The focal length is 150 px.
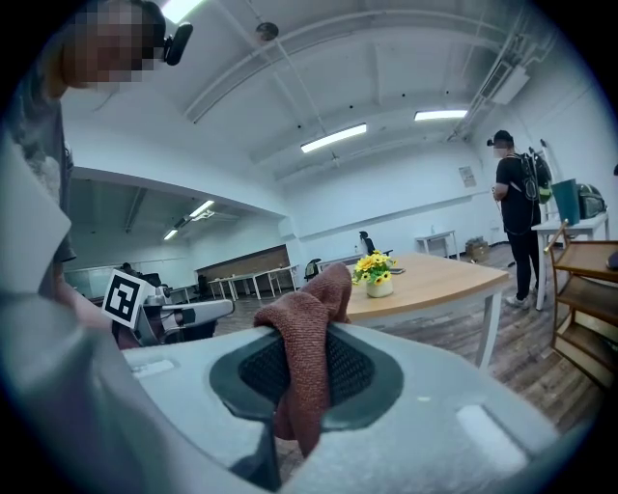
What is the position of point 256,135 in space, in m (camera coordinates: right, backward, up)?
(-1.084, -2.361, 2.214)

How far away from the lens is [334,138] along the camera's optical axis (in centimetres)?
215.9

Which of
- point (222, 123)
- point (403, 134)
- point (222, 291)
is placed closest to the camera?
point (222, 123)

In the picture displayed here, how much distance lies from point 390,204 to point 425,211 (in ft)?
2.99

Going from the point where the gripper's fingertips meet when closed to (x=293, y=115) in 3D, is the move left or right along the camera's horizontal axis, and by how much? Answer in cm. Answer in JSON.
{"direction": "left", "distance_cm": 32.5}

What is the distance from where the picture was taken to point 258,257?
4.51 metres

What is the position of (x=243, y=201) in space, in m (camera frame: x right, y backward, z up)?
(-1.263, -2.518, 0.871)

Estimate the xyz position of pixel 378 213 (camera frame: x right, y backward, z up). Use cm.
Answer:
(163.5, -335.4, 83.5)

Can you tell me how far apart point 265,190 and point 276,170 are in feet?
2.61

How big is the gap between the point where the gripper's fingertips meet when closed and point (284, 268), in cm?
382.1

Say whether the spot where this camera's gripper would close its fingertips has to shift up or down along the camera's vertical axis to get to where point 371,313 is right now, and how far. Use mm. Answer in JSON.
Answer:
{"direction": "down", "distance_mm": 176}

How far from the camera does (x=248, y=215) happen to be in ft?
14.87

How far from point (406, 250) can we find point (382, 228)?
0.80 metres

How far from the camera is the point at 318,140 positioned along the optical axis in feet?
7.08

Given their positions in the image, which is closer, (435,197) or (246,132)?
(246,132)

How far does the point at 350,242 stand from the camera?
12.158 ft

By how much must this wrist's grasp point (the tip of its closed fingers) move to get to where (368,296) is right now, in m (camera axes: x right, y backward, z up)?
(0.261, -0.503, -0.166)

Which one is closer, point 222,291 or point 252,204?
point 252,204

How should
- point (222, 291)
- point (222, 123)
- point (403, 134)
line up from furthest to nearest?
1. point (222, 291)
2. point (403, 134)
3. point (222, 123)

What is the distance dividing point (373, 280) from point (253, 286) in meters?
4.85

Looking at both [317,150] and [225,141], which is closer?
[225,141]

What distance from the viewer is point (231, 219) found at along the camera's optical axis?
4655 millimetres

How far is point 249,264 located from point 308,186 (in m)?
3.11

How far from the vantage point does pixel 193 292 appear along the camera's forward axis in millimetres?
4904

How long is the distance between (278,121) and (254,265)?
13.150 feet

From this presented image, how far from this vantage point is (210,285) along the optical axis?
5.05 m

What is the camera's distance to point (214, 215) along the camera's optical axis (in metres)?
3.95
